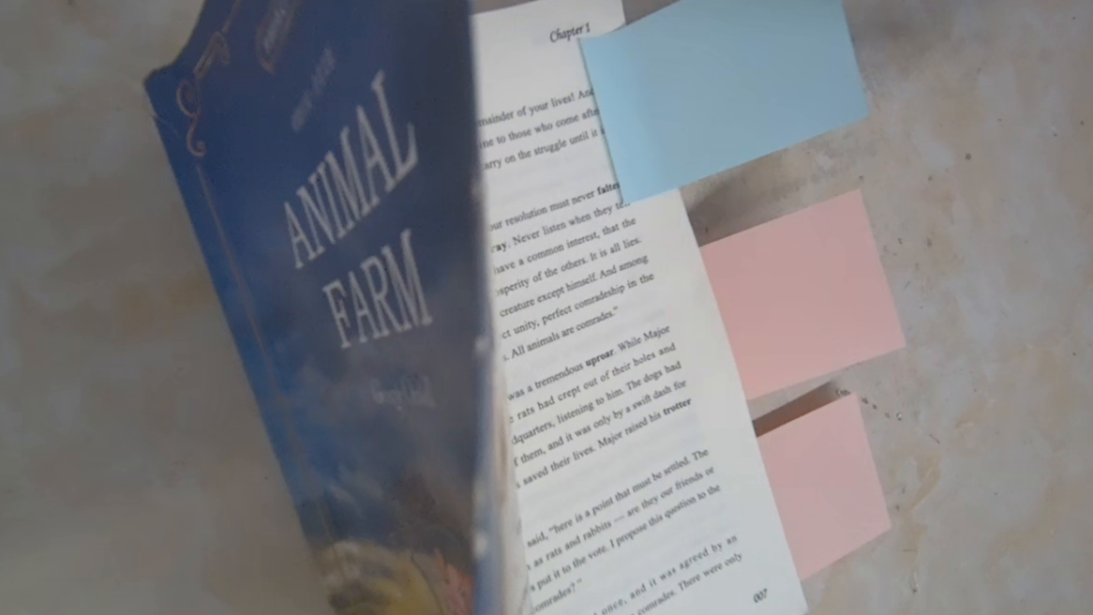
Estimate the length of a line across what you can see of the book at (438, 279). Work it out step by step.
True size ≈ 14.3 cm
Opposite edges: (238, 350), (677, 196)
Size in pixels = √((677 - 238)² + (350 - 196)²) = 465 px
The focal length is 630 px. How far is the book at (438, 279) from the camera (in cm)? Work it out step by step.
Distance from the camera = focal length × true size / size in pixels = 630 × 14.3 / 465 = 19.4 cm
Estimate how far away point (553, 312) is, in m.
0.20
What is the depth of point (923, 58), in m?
0.26
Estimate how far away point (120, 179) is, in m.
0.17
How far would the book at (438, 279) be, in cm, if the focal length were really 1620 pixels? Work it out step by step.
Distance from the camera = focal length × true size / size in pixels = 1620 × 14.3 / 465 = 49.8 cm
